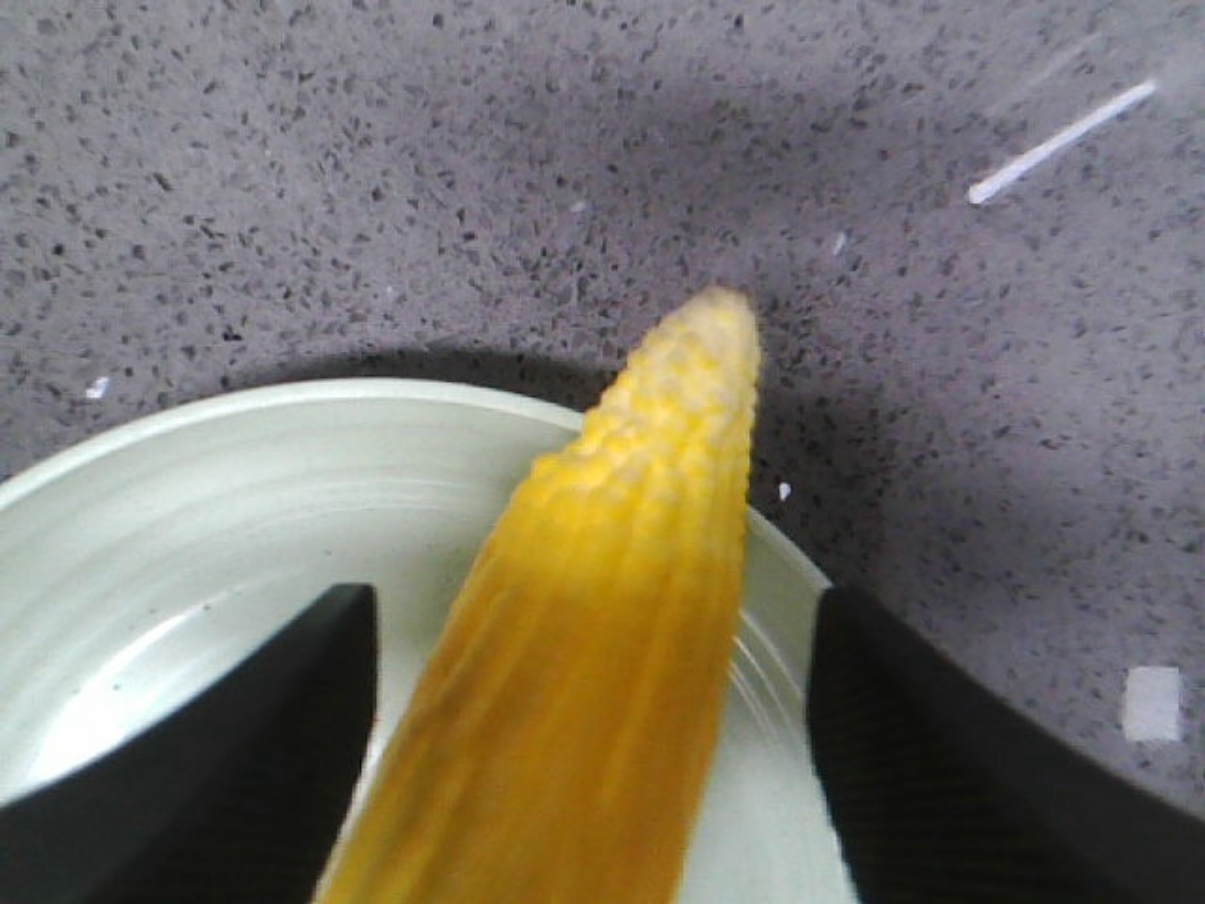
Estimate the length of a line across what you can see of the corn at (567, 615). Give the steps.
Actual span ≈ 3.7 cm
Endpoints: (471, 570), (723, 689)
Span in the image = sqrt((723 - 471)^2 + (689 - 570)^2) = 279 px
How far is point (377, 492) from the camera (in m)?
0.160
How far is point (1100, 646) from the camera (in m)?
0.202
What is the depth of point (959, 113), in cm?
20.4
